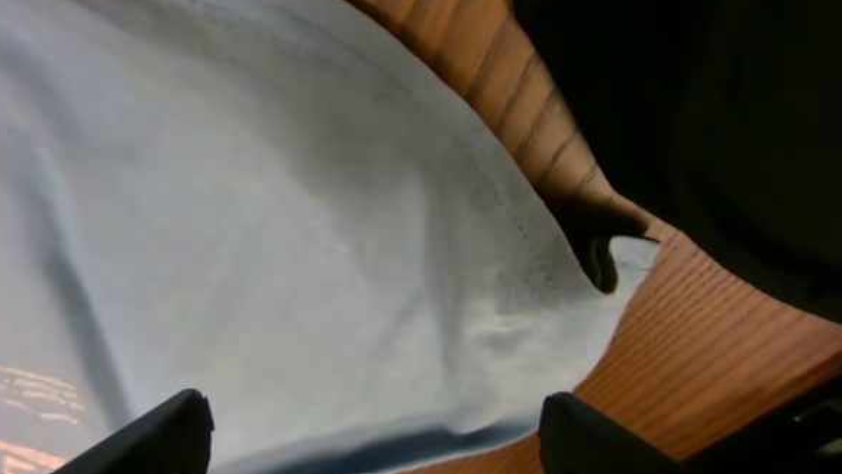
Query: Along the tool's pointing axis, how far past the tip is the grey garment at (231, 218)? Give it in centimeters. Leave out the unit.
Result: 7.6
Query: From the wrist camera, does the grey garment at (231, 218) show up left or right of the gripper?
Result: left
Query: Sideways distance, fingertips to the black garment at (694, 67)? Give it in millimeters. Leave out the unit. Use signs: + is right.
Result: 69
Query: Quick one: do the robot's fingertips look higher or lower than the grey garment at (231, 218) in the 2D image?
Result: lower
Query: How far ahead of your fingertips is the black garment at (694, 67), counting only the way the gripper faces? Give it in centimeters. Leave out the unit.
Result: 3.5
